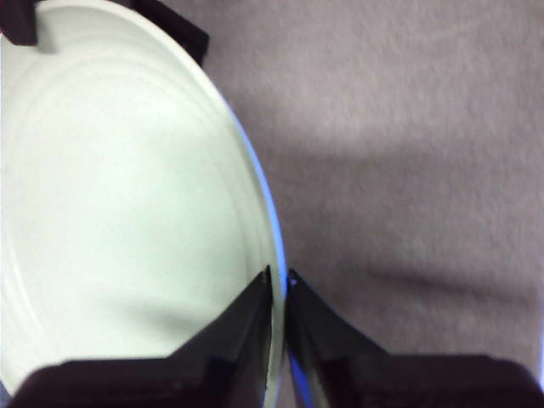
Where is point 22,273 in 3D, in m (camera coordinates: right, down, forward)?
(-0.140, 0.037, 0.211)

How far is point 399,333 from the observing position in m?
0.22

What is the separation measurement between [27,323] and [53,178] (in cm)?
8.3

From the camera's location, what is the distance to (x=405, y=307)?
217mm

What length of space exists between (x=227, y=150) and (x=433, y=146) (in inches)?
5.03

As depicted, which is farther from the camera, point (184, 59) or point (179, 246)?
point (179, 246)

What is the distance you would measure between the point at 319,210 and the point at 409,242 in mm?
62

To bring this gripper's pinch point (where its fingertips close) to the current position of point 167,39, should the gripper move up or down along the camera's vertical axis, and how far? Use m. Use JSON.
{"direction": "up", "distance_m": 0.085}

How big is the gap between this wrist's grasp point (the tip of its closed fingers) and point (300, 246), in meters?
0.13

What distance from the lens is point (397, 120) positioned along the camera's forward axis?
9.11 inches

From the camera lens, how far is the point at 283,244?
26.4 centimetres

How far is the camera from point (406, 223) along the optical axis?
0.22 m

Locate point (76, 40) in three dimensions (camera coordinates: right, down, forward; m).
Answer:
(-0.081, -0.066, 0.156)

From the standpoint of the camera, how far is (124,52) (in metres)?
0.15

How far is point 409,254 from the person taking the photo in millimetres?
220

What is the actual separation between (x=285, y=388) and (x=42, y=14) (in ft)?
0.79

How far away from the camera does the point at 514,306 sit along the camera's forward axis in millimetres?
188

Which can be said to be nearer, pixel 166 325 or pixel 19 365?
pixel 166 325

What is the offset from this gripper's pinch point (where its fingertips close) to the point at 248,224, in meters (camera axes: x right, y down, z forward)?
(-0.012, -0.019, 0.018)

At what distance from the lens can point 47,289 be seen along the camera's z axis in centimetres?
20.7

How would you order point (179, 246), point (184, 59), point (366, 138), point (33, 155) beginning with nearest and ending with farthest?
1. point (184, 59)
2. point (179, 246)
3. point (33, 155)
4. point (366, 138)

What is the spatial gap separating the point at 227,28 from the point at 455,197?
0.736ft

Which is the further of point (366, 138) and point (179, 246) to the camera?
point (366, 138)

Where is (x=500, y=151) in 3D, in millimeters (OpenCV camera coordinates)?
(114, -27, 200)

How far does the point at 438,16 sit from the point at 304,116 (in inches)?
3.85

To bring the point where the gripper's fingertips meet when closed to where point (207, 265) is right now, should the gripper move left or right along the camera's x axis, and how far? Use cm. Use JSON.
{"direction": "left", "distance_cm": 3.0}

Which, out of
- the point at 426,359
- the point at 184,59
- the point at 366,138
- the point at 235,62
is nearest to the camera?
the point at 426,359
